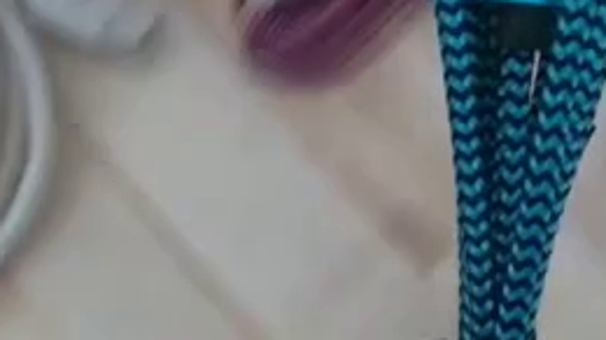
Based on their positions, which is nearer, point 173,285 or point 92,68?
point 173,285

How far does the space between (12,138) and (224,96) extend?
64 millimetres

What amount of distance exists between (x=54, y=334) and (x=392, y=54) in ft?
0.399

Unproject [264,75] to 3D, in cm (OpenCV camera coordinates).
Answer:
(-1.0, -2.6, 21.9)

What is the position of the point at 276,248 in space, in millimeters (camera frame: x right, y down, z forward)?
(-7, 21, 208)

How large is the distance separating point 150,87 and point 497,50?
0.157 meters

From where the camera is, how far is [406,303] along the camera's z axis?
7.69 inches

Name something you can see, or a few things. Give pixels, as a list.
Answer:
- blue braided USB cable (490, 175)

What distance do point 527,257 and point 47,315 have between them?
170 millimetres

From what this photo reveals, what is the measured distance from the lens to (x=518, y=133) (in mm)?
85

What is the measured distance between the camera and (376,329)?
19.6 centimetres

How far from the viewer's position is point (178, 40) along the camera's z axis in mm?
228

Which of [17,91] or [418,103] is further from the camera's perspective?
[17,91]

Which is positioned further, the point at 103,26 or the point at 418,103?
the point at 103,26

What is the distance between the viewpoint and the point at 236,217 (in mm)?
213

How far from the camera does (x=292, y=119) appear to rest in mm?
214

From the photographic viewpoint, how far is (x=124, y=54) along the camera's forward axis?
23.2 centimetres

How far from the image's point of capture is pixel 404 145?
0.204m
